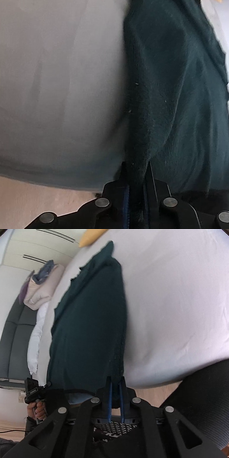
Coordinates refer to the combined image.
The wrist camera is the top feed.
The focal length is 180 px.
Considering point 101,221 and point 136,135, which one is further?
point 136,135

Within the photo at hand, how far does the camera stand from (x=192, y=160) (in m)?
0.194

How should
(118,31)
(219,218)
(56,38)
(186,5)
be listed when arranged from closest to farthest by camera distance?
(219,218)
(56,38)
(118,31)
(186,5)

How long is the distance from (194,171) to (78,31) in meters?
0.197

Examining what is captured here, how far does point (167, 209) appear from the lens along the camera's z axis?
0.070 metres

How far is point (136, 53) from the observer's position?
131mm

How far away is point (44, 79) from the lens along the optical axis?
0.293ft

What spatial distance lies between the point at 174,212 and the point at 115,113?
74 millimetres

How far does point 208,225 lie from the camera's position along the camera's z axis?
5.9 cm

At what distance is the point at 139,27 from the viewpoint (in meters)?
0.149

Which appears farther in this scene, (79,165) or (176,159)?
(176,159)

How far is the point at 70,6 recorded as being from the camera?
0.101 meters

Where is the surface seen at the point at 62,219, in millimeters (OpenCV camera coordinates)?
(-25, 46, 69)

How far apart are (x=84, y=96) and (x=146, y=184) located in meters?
0.063

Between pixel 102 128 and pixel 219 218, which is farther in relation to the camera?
pixel 102 128

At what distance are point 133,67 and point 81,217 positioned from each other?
10.3 cm

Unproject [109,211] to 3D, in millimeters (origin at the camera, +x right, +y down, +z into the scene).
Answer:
(-3, 44, 74)

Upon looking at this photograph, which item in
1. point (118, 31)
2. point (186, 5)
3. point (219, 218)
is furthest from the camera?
point (186, 5)

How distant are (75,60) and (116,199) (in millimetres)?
80

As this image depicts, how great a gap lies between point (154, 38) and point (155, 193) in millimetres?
143

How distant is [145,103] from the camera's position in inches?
4.75

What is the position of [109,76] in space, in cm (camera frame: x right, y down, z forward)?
(-0.4, -2.5, 11.9)

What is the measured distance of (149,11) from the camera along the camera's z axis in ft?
0.527
